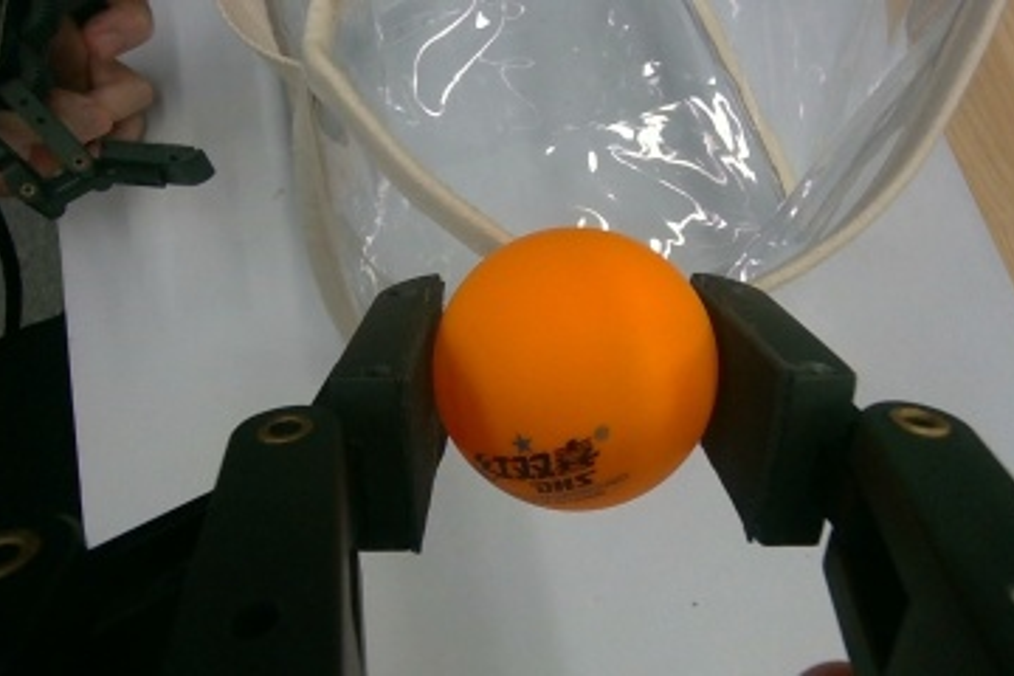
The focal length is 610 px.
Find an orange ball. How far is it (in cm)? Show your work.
Position in the image: (576, 359)
Opposite edges: (576, 229), (576, 508)
Size in pixels = 508 - 229 = 279 px
True size: about 4.2 cm
Depth = focal length * true size / size in pixels = 610 * 4.2 / 279 = 9.2 cm
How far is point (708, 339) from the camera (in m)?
0.09
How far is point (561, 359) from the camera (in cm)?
8.4
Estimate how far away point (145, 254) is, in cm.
34.0
